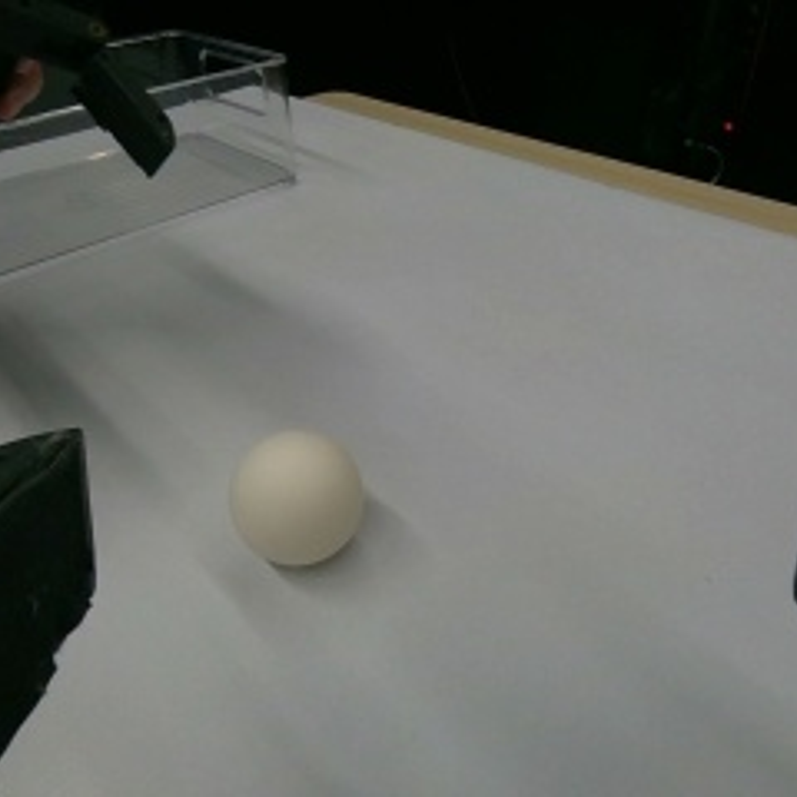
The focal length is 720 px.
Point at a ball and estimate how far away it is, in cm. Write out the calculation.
Location: (297, 496)
Edge pixels: (243, 541), (350, 456)
Span in the image = √((350 - 243)² + (541 - 456)²) = 137 px
Physical span ≈ 3.9 cm
Distance = focal length × physical span / span in the image = 720 × 3.9 / 137 = 20.5 cm
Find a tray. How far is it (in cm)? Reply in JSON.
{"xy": [217, 171], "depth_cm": 49.2}
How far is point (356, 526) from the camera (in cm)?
21.3
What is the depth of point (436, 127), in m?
0.565
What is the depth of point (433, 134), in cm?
55.5
